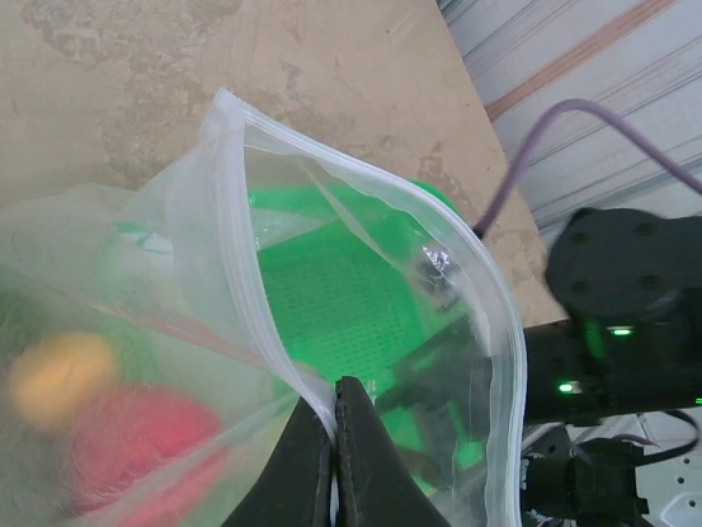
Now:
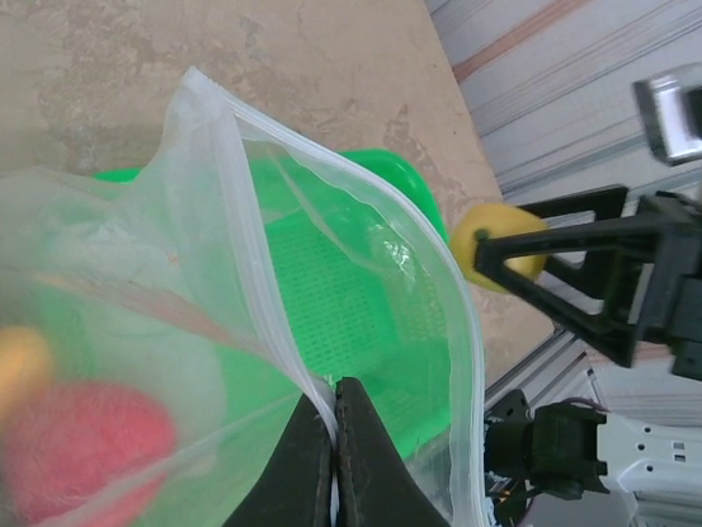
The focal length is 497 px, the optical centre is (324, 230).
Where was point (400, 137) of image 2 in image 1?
[434, 172]
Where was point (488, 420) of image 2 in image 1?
[528, 454]
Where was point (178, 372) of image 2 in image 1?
[220, 389]
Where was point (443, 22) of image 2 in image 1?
[475, 64]
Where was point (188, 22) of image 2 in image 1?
[235, 67]
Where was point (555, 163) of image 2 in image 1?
[591, 197]
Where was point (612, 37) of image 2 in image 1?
[643, 73]
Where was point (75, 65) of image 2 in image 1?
[134, 106]
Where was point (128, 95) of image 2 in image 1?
[180, 132]
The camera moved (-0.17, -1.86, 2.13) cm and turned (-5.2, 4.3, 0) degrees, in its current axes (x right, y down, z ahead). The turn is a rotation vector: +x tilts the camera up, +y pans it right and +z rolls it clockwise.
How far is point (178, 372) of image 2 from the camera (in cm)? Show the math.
Same point in image 1: (220, 389)
Lens distortion: small
With the camera's turn undone = (220, 389) rotated by (5.2, -4.3, 0) degrees = (183, 343)
Parallax in y = 343 - 372 = -29 px
Pixels from centre = 343 - 230 = 113 px
Depth = (focal length * move down - pixels from centre * move ahead) / parallax = (497 * (-1.86) - 113 * 2.13) / (-29) = (-924.42 - 240.69) / (-29) = -1165.11 / (-29) = 40.2 cm
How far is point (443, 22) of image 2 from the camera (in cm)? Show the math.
Same point in image 1: (475, 64)
Lens distortion: small
With the camera's turn undone = (475, 64) rotated by (5.2, -4.3, 0) degrees = (440, 16)
Parallax in y = 16 - 22 = -6 px, too small to triangulate
Depth: about 86.9 cm
